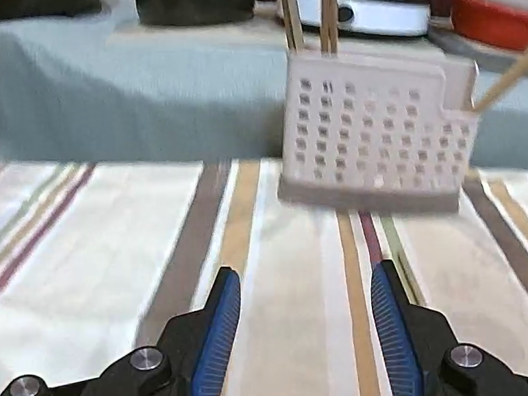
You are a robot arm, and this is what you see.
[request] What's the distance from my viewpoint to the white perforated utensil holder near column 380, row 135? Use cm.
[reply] Approximately 37.1 cm.
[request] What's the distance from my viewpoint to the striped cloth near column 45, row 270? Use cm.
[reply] Approximately 28.2 cm.
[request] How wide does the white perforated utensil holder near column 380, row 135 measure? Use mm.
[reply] Something like 180 mm.
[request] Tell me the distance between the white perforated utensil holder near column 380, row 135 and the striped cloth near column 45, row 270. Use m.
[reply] Approximately 0.309 m.
